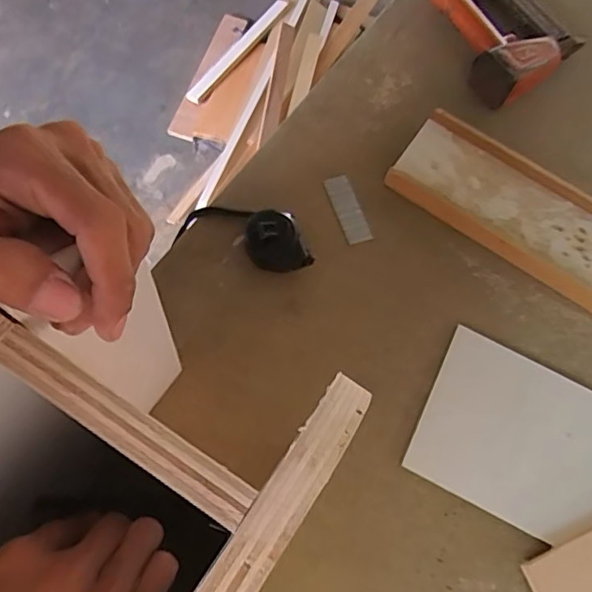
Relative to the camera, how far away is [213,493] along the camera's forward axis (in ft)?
0.740

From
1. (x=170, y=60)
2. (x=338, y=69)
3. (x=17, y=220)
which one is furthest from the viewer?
(x=170, y=60)

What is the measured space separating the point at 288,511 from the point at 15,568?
137 mm

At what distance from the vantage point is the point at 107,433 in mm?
231

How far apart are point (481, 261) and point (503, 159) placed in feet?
0.400

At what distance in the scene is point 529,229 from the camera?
2.004ft

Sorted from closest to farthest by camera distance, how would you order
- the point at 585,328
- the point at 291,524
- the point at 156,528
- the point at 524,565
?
the point at 291,524 → the point at 156,528 → the point at 524,565 → the point at 585,328

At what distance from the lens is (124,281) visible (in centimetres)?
22.1

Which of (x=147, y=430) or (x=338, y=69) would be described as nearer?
(x=147, y=430)

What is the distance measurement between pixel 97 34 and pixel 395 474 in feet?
5.254

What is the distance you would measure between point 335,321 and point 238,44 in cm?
133.0

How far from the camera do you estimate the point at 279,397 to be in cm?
54.0

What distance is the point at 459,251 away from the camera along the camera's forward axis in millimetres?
613

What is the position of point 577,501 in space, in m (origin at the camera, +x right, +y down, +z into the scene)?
(0.261, 0.190, 0.520)

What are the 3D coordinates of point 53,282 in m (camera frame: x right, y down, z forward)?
(-0.091, -0.005, 0.213)

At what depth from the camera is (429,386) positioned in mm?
557

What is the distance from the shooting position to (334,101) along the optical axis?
68.1 centimetres

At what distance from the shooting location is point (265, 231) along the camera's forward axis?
55.4 centimetres

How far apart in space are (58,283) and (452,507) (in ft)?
1.431

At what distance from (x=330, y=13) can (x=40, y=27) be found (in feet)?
2.871

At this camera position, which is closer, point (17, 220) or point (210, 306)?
point (17, 220)

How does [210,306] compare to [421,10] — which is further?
[421,10]

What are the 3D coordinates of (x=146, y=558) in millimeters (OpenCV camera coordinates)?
(-76, 134, 291)
